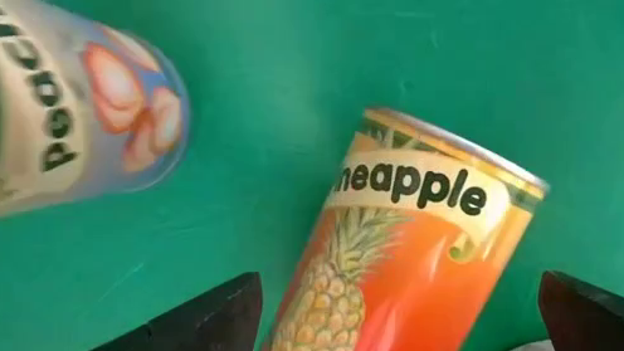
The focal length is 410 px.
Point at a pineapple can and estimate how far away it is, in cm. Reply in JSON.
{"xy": [400, 302], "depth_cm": 10.5}
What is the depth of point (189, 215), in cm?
18.7
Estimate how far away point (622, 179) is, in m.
0.175
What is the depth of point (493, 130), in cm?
17.4
